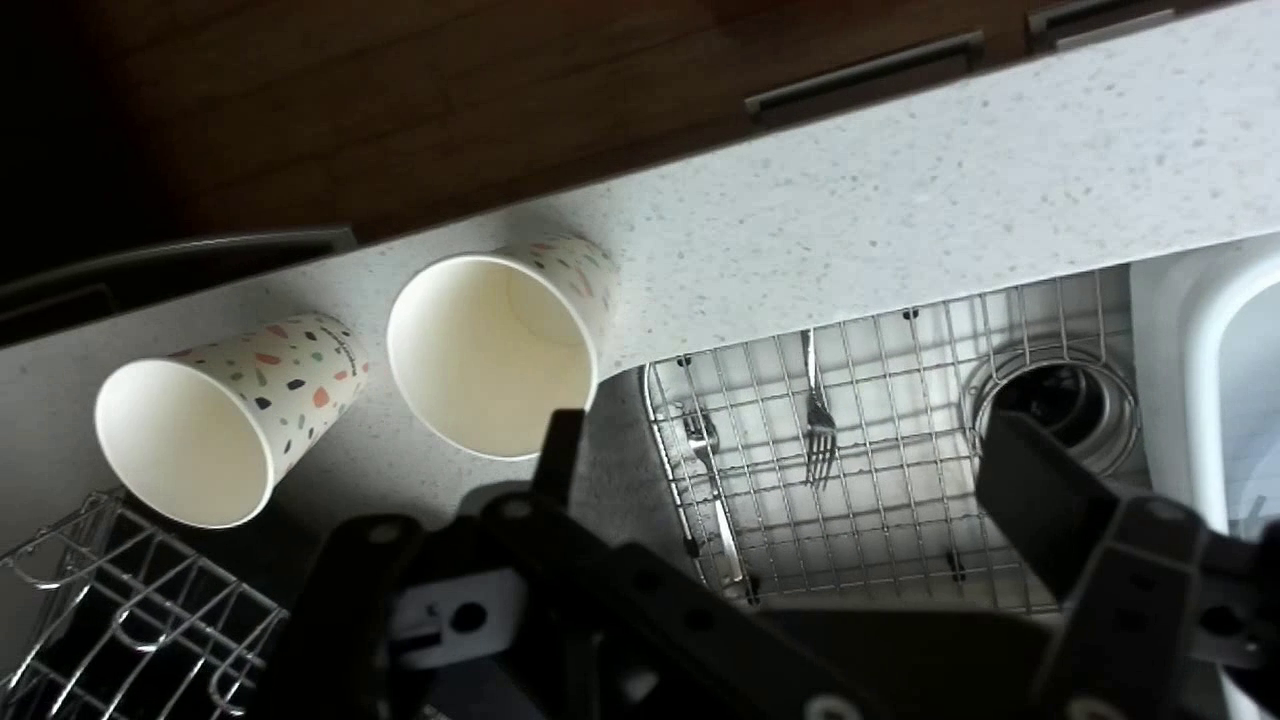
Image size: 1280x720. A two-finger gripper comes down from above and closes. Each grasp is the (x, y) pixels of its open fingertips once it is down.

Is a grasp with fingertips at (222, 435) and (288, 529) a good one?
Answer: Yes

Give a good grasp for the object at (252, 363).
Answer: [[228, 329], [290, 496]]

